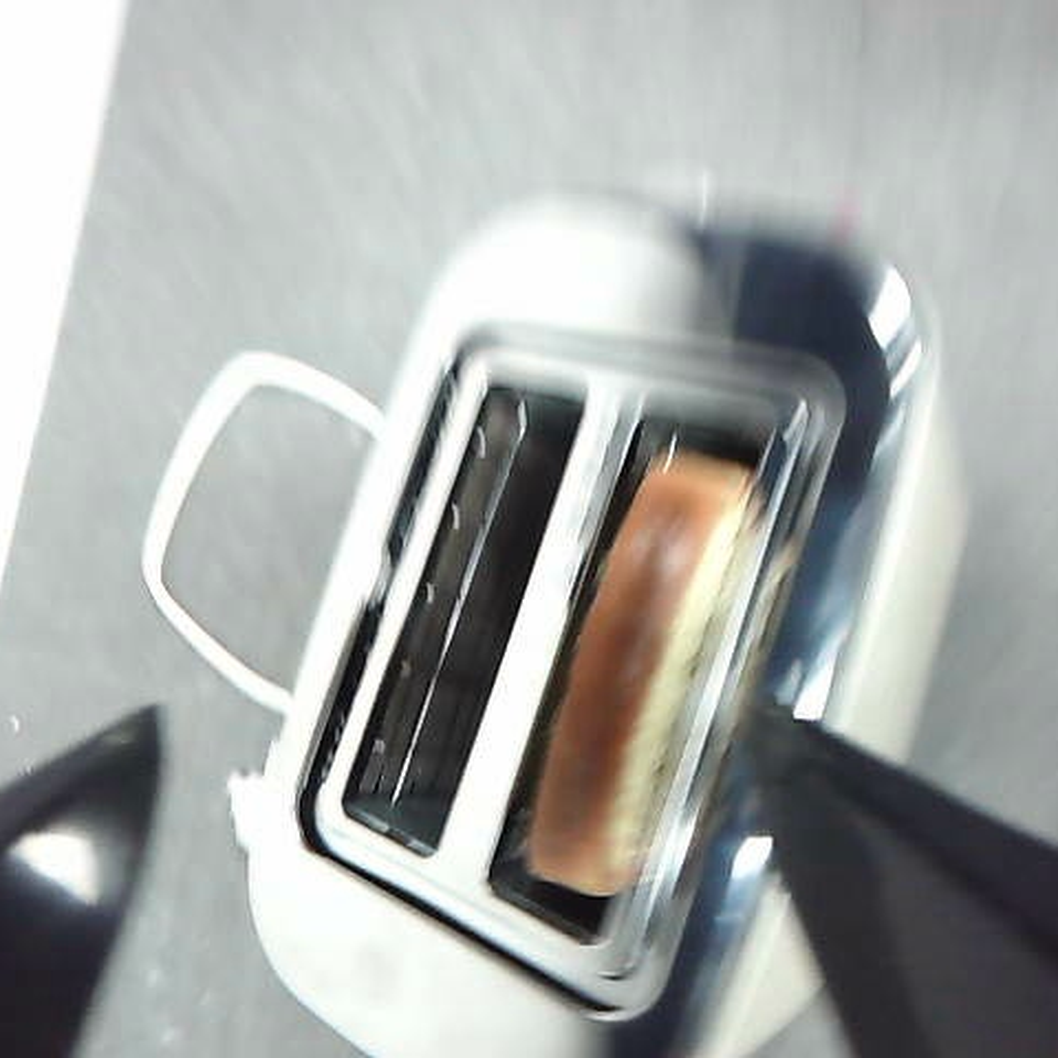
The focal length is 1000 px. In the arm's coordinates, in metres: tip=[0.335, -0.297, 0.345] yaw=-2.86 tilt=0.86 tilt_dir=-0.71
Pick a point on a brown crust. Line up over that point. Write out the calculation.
Brown crust: pixel (682, 501)
Spot straight below the gripper: (919, 835)
Offset right in the image ≈ -0.005 m
Offset up in the image ≈ 0.068 m
Image right, in the arm's axes = (cos(yaw), sin(yaw)) = (cos(-2.86), sin(-2.86)) = (-0.961, -0.278)
Image up, in the arm's axes = (-sin(yaw), cos(yaw)) = (0.278, -0.961)
Move = offset right · image right + offset up · image up = -0.005 · (-0.961, -0.278) + 0.068 · (0.278, -0.961) = (0.024, -0.064) m
Target = tip + move = (0.335, -0.297) + (0.024, -0.064) = (0.359, -0.361) m
Distance to move = √(0.024² + (-0.064)²) = 0.068 m
Lined up already (within 0.02 m)? 0.068 ≥ 0.02, so no
